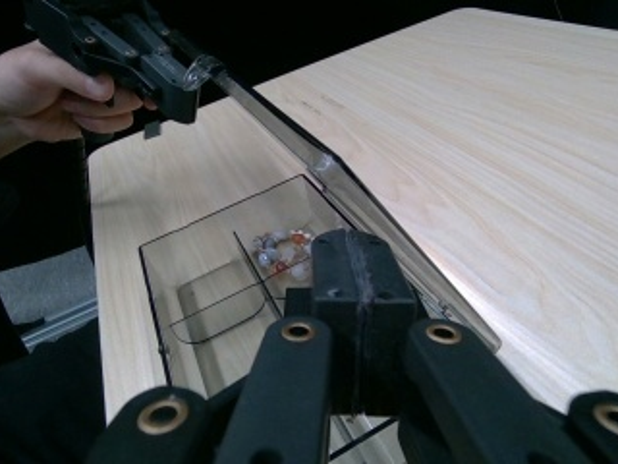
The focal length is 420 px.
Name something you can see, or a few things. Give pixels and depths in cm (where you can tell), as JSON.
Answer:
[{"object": "beads", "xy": [277, 250], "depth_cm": 30.3}, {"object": "lid", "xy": [360, 207]}]

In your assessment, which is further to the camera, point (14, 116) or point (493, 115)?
point (493, 115)

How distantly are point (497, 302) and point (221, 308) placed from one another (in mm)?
165

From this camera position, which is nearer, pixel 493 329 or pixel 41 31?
pixel 493 329

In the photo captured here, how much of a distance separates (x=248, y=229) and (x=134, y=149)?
0.920 ft

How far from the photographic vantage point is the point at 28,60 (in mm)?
274

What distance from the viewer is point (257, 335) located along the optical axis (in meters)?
0.253

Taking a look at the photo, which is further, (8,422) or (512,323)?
(8,422)

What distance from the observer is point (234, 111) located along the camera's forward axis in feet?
1.715

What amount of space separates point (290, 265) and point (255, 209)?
0.148 ft

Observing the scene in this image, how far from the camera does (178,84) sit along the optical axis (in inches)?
9.05

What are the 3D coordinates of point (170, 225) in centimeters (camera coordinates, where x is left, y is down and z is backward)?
(12.0, -0.6, -36.3)

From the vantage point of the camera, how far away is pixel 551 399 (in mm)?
193

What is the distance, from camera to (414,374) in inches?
2.61

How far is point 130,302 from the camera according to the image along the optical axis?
29.9cm

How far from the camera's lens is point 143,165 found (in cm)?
46.3

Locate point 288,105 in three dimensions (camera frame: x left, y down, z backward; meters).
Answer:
(0.024, -0.152, -0.502)

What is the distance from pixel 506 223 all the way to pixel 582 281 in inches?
2.38
